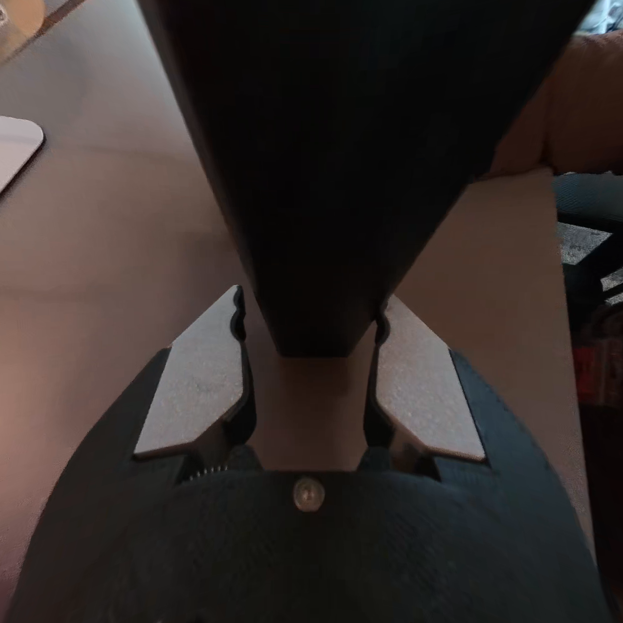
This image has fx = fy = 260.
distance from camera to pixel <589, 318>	12.3 inches.
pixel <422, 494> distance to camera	2.0 inches.
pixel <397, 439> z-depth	2.6 inches.
